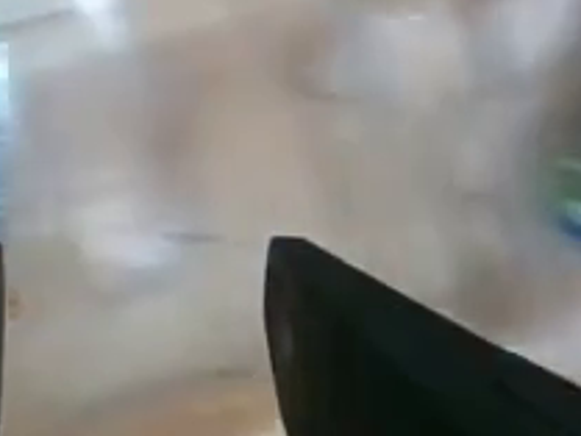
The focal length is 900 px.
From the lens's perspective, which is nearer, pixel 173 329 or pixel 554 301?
pixel 173 329

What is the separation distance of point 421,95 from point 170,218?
98 mm

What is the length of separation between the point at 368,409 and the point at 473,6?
0.269 m

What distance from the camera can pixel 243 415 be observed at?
299 millimetres

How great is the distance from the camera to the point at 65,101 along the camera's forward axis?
0.275 m

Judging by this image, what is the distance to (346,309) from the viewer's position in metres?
0.089

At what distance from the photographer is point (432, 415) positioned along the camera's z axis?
74mm

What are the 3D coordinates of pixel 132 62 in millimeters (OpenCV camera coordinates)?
(-50, -50, 284)

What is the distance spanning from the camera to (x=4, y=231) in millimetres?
267

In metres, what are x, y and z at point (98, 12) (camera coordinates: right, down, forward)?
(-0.060, -0.065, 0.279)

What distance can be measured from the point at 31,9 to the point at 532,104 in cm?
17.8

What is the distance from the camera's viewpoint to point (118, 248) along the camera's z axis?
0.926ft

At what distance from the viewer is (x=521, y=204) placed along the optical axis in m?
0.337

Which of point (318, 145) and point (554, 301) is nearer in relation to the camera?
point (318, 145)

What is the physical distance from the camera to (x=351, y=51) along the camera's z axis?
0.314 metres

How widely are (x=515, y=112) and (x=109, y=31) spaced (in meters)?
0.145

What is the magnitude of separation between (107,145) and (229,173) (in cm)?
4.1

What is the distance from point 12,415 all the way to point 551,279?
189mm

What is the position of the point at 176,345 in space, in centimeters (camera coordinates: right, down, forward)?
(-3.7, 4.0, 29.0)

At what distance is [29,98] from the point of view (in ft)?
0.886
